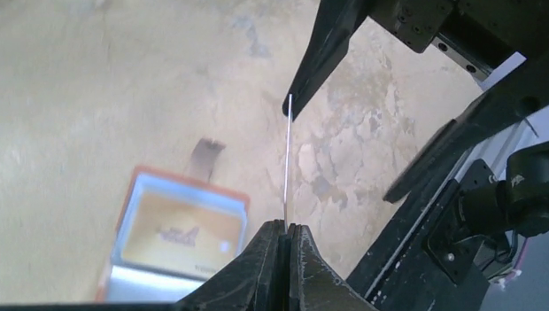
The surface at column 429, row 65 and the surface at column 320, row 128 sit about 0.26 meters from each other.
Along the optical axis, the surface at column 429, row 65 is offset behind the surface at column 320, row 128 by 0.15 meters.
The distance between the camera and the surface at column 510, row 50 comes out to 0.19 meters.
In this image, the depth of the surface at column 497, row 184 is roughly 0.44 meters.
